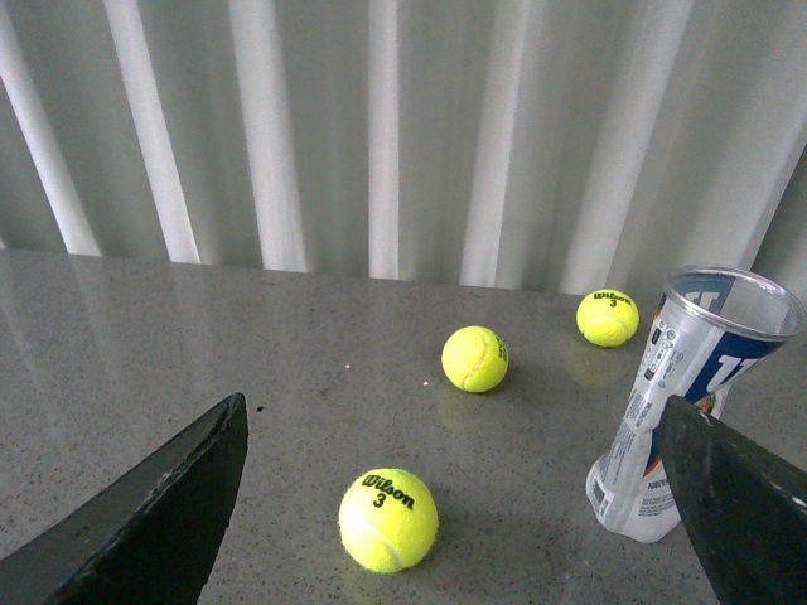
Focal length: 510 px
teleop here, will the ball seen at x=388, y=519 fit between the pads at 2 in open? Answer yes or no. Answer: no
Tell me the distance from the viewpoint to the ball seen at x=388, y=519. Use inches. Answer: around 12.8 in
